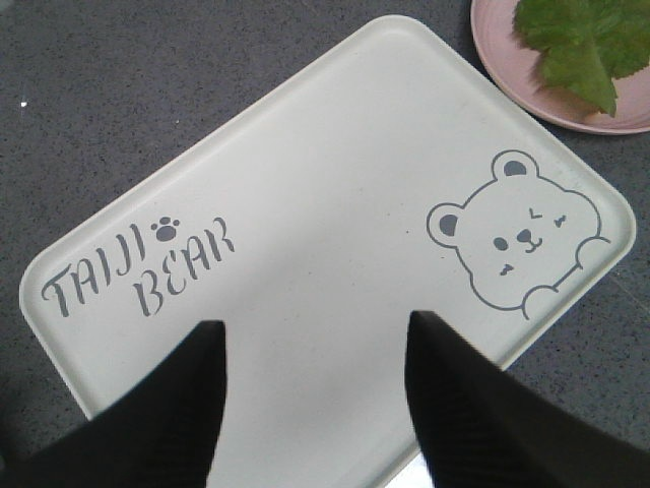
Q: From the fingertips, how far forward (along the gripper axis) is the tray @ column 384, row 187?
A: 26 centimetres
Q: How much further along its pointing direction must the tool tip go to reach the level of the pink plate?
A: 33 centimetres
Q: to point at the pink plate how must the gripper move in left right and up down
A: Right by 17 centimetres / up by 4 centimetres
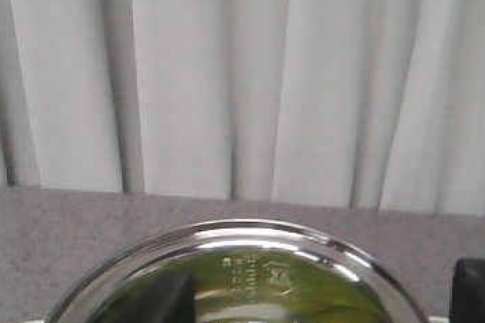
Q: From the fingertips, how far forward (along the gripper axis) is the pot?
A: 33 centimetres
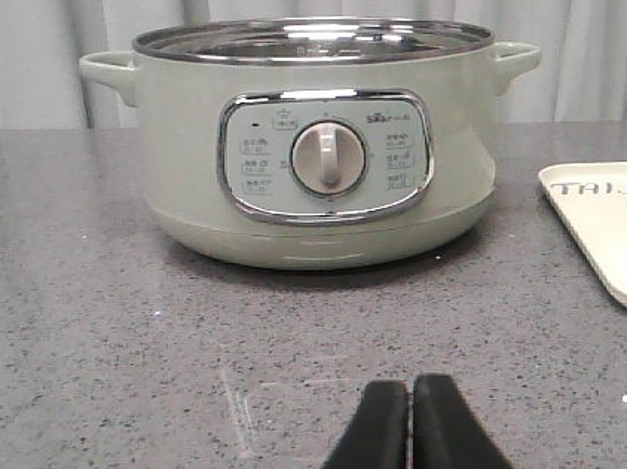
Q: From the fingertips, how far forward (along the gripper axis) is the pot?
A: 29 centimetres
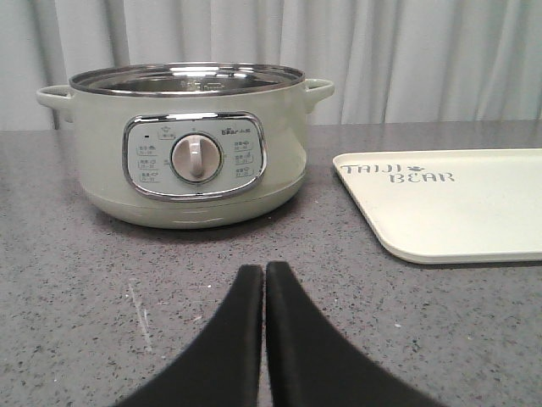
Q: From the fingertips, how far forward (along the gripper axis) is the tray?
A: 30 centimetres
